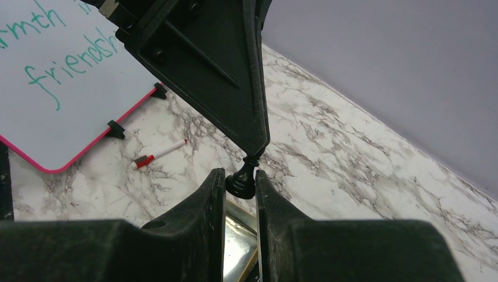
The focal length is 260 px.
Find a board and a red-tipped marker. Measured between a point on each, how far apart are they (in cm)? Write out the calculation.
Board: pixel (75, 82), depth ≈ 45.9 cm
Red-tipped marker: pixel (145, 158), depth ≈ 46.3 cm
Difference across the image ≈ 18.9 cm
Depth difference = 46.3 - 45.9 = 0.4 cm
Distance = √(difference across the image² + depth difference²) = √(18.9² + 0.4²) = 18.9 cm
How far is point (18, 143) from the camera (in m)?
0.384
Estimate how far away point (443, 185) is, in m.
0.488
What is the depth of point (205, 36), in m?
0.132
